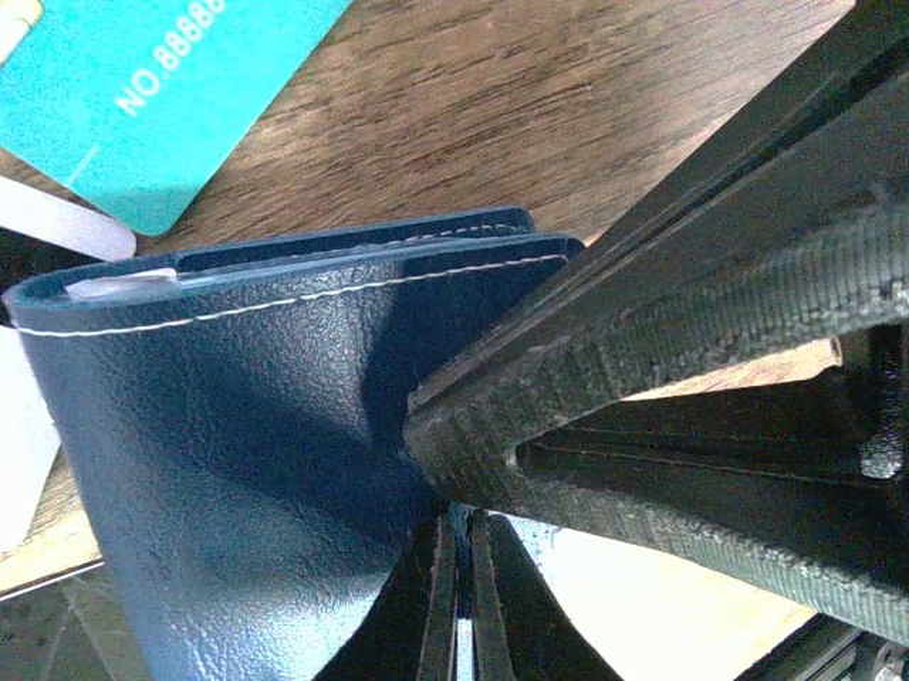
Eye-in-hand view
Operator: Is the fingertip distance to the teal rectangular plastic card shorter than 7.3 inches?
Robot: yes
